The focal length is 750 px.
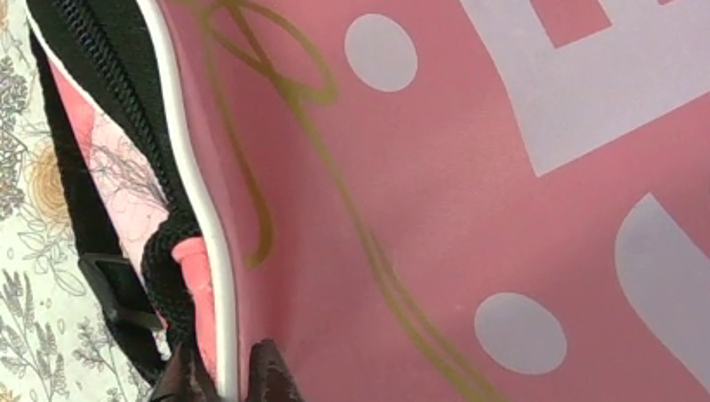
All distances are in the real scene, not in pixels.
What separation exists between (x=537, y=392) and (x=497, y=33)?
0.088m

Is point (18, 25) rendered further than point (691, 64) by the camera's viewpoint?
Yes

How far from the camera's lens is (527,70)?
19.5 centimetres

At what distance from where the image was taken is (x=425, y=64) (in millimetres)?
183

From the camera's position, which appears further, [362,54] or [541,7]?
[541,7]

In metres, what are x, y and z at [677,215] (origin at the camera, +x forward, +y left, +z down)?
(0.197, -0.078, 0.004)

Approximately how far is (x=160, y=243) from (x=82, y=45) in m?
0.042

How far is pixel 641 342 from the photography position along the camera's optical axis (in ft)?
0.589

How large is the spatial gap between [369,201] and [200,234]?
5.1 cm

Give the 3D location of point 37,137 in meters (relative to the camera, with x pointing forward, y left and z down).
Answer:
(0.351, 0.155, -0.032)

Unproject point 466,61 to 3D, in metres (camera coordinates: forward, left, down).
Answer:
(0.189, -0.026, -0.033)

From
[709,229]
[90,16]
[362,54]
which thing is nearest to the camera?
[90,16]

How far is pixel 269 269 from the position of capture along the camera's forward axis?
0.139 metres

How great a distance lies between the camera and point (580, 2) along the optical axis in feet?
0.685

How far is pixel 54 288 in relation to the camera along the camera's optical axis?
0.337m

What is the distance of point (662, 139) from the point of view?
0.203 meters

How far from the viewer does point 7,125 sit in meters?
0.358

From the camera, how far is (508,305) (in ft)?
0.547

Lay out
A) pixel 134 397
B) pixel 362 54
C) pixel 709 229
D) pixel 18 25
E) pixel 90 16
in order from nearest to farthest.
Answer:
pixel 90 16 < pixel 362 54 < pixel 709 229 < pixel 134 397 < pixel 18 25

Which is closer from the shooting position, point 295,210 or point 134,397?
point 295,210

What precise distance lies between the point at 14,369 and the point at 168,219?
261 millimetres

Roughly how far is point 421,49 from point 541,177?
0.134 ft

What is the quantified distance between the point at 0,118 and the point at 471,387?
0.977 ft
